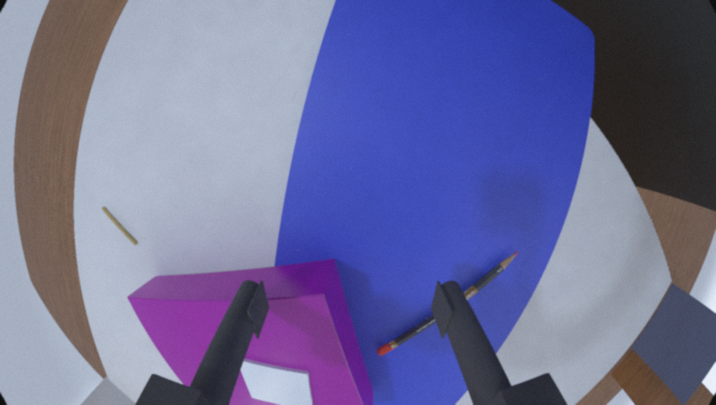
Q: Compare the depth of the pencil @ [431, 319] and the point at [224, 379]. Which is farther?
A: The pencil @ [431, 319]
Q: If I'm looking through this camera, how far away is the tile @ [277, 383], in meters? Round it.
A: 0.15 m
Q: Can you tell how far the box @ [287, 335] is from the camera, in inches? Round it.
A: 6 in
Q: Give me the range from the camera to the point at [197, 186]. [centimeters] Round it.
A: 17 cm
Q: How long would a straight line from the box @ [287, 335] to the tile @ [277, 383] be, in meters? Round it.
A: 0.06 m
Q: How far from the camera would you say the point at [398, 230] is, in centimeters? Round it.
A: 17 cm
